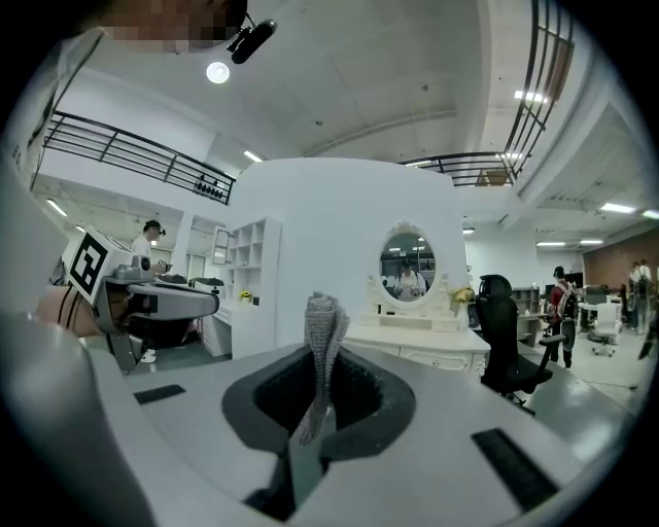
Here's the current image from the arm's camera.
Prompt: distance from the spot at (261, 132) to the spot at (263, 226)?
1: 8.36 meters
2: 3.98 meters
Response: 2: 3.98 meters

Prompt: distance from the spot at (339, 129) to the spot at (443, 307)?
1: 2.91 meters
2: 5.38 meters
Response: 2: 5.38 meters

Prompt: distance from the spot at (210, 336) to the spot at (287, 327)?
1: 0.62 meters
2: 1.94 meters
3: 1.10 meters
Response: 3: 1.10 meters

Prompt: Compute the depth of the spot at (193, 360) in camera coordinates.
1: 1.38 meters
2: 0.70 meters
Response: 1: 1.38 meters

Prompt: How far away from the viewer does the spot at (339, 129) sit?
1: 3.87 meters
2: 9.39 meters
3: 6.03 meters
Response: 1: 3.87 meters

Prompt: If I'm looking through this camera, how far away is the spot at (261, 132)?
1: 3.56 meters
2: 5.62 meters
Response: 1: 3.56 meters

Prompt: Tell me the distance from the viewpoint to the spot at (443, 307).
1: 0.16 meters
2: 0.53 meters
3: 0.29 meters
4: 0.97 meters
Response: 4: 0.97 meters

